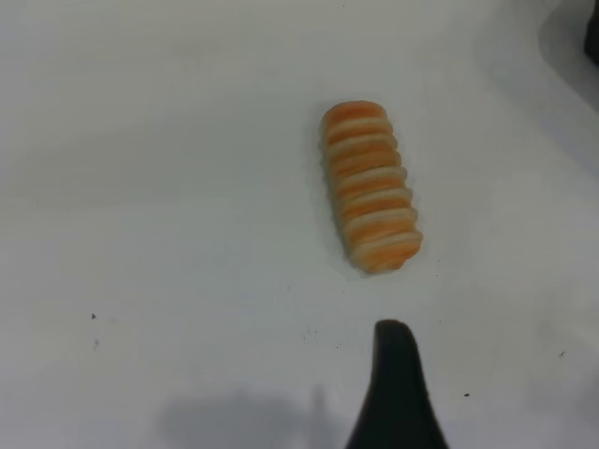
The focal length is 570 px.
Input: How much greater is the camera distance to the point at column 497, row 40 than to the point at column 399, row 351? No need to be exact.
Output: 446 mm.
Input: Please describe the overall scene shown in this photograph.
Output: A single ridged, golden-brown item resembling a piece of bread lies on a pale surface marked with a few small dark specks. A blurred dark shape, likely part of the gripper, extends upward from the bottom edge. Another dark shape is partly visible in the upper right corner.
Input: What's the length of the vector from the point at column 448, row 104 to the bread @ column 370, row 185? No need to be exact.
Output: 134 mm.
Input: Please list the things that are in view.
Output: Ridged bread-like item, white surface, dark gripper parts
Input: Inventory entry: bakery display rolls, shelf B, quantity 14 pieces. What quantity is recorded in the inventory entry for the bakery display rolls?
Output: The recorded quantity is 14 pieces.
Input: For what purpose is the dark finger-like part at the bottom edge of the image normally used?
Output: Gripping objects
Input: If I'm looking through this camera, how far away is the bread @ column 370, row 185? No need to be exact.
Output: 460 mm.
